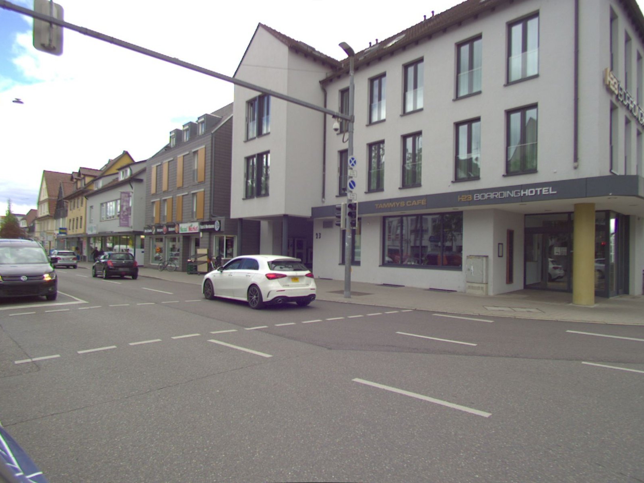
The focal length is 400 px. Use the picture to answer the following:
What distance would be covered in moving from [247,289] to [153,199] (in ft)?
83.8

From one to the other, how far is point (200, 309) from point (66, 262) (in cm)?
2852

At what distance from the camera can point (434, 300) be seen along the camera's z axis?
13729 millimetres

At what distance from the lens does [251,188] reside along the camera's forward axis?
2316 cm

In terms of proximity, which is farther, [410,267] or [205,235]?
[205,235]

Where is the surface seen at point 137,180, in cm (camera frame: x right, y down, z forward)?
(-1722, -558, 3743)

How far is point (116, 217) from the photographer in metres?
41.3

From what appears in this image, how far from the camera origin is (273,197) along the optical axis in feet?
68.0

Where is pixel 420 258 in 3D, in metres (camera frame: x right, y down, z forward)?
(4.23, 0.72, 17.30)

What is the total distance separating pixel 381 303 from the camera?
12.7 meters

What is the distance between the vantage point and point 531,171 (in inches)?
553

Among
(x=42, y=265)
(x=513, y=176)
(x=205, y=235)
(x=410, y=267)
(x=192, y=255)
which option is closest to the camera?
(x=42, y=265)

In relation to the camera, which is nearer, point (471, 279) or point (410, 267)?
point (471, 279)

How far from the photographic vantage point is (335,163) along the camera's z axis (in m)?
21.1

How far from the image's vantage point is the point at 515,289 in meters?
16.0

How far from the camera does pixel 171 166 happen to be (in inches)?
1199

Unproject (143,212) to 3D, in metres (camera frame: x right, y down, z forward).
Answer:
(-16.78, -2.67, 37.70)

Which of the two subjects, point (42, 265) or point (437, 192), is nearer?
point (42, 265)

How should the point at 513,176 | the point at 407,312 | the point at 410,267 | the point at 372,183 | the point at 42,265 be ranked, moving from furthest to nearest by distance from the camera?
the point at 372,183 → the point at 410,267 → the point at 513,176 → the point at 42,265 → the point at 407,312

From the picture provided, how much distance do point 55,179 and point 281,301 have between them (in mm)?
79723

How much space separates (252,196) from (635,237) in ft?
58.1

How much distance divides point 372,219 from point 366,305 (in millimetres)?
7405

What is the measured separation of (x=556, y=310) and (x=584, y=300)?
1.41 metres
